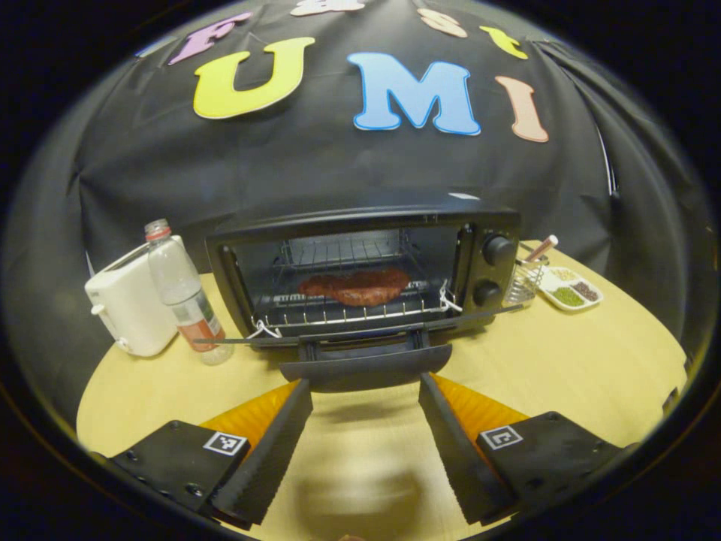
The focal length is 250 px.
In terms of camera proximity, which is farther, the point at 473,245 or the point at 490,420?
the point at 473,245

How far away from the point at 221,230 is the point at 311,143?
1.307ft

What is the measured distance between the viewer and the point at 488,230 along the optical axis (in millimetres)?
239

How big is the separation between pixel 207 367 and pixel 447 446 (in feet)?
1.173

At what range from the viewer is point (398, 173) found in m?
0.551

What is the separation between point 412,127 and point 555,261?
565 mm

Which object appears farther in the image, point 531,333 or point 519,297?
point 519,297

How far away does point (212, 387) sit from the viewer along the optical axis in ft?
0.824

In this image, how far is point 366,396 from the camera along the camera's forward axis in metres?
0.244

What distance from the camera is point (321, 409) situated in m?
0.228

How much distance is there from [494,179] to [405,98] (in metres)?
0.363

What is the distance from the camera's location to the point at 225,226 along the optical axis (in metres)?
0.232

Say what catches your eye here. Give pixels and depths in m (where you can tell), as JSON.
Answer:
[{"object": "small wire basket", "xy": [523, 279]}, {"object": "electric oven", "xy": [364, 274]}, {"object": "plastic bottle", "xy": [182, 289], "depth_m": 0.240}, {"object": "white dish", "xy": [571, 288]}, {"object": "white toaster", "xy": [128, 304]}, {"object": "wire rack", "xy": [349, 309]}]

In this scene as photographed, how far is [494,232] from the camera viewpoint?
0.791ft

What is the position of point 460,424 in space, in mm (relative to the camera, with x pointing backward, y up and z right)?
(-77, -76, 44)

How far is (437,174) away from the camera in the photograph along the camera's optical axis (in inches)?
22.07

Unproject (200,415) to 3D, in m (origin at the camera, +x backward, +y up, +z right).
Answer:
(-0.202, -0.213, -0.208)

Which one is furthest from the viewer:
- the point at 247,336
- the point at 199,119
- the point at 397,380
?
the point at 199,119
